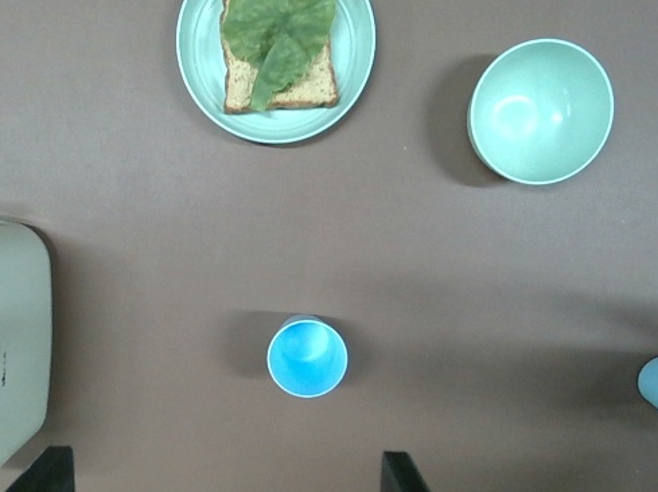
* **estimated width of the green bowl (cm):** 13
